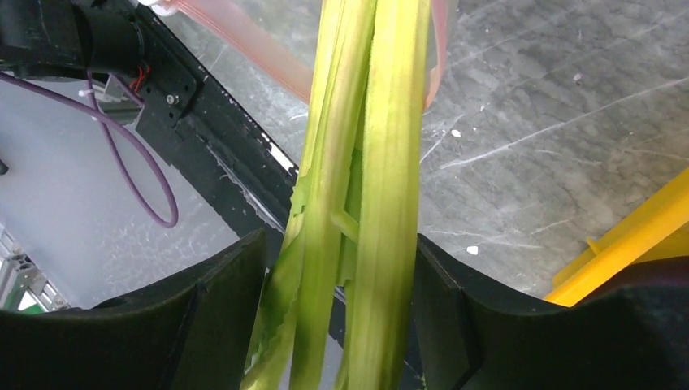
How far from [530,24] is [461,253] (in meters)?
0.196

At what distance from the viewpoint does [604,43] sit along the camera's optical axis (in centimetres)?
24.9

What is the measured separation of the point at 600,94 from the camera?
25.7cm

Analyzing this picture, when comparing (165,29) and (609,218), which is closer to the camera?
(609,218)

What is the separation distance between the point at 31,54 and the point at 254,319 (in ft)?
1.004

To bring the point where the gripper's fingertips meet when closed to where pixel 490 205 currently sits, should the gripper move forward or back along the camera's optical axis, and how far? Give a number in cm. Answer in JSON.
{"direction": "forward", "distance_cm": 15.6}

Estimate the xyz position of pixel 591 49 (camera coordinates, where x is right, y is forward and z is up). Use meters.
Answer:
(0.174, 0.252, 0.104)

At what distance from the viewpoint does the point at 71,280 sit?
0.571m

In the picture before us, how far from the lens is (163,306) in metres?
0.069

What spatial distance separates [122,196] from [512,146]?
1.573 feet

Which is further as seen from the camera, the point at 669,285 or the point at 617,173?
the point at 617,173

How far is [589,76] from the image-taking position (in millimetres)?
256

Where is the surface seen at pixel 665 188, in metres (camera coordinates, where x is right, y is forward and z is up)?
(0.224, 0.249, 0.003)

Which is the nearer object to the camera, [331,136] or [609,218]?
[331,136]

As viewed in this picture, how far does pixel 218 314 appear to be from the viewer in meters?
0.094

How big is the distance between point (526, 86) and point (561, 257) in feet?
0.473

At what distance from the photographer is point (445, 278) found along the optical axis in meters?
0.091

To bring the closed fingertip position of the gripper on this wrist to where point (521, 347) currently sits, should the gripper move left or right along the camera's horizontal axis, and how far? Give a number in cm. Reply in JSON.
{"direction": "right", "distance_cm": 3.1}

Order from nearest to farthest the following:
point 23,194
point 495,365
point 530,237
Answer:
point 495,365, point 530,237, point 23,194

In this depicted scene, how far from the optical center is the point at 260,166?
14.93 inches

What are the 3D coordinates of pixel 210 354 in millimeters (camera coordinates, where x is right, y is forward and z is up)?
(-36, 89, -41)

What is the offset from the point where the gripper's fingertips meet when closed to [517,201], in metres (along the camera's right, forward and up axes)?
(0.146, 0.147, 0.012)

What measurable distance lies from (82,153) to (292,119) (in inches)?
13.20

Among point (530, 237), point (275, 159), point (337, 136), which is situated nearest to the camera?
point (337, 136)

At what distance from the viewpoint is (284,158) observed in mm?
367

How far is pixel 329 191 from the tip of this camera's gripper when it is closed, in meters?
0.043

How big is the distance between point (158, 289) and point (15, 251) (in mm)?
750
